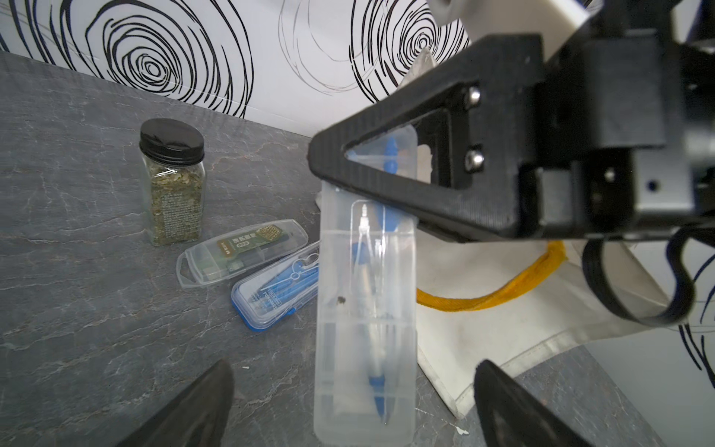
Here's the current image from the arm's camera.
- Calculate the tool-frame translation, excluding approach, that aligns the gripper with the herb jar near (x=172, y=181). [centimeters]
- To center the herb jar near (x=172, y=181) on the tool axis, the gripper moves 15 cm to the left and 3 cm up.
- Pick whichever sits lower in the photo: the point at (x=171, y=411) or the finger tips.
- The point at (x=171, y=411) is lower in the photo.
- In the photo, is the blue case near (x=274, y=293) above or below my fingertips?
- In the photo, the blue case near (x=274, y=293) is above the fingertips.
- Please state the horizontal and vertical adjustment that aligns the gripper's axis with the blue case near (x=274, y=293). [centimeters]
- To center the blue case near (x=274, y=293) on the tool axis, the gripper moves 8 cm to the left and 8 cm down.
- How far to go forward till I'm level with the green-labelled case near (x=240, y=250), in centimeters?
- 16 cm in the pointing direction.
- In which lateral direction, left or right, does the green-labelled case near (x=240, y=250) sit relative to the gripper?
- Left.
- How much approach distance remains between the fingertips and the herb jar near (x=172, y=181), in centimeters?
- 13 cm from the fingertips.
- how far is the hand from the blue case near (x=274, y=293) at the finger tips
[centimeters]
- That's about 17 cm.
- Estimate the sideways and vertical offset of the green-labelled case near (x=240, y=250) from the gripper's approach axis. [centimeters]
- Move the gripper 12 cm to the left and 5 cm down.
